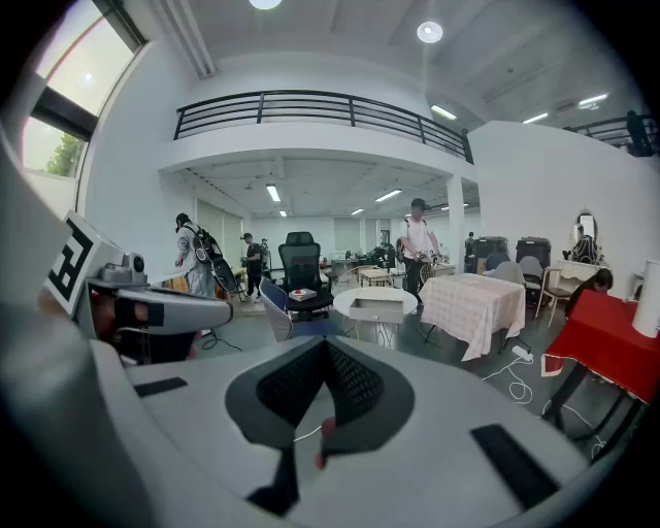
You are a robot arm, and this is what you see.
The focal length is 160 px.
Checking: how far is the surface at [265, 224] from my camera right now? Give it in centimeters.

About 546.6 cm.

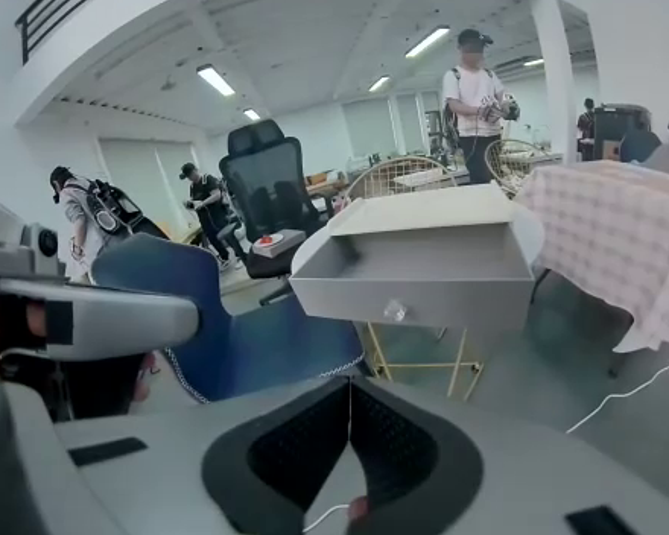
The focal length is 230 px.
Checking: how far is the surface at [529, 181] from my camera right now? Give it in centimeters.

About 70.9 cm.

